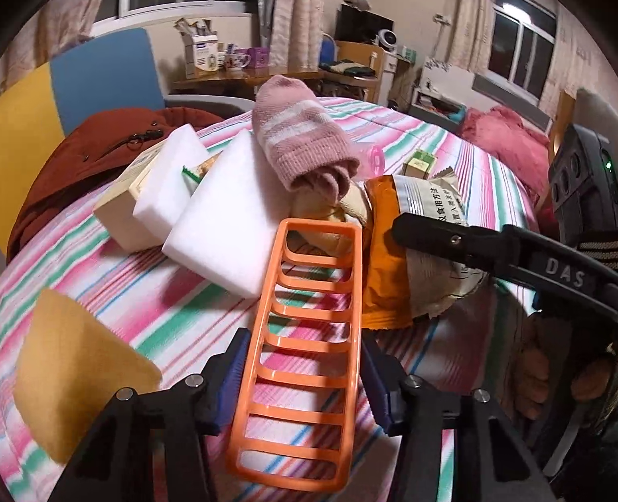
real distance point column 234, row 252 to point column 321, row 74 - 1.146 m
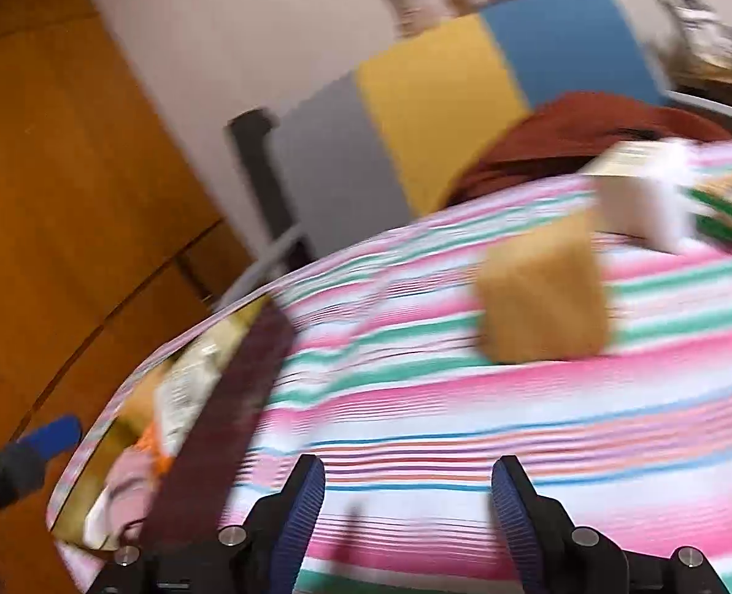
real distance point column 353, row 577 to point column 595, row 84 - 1.029 m
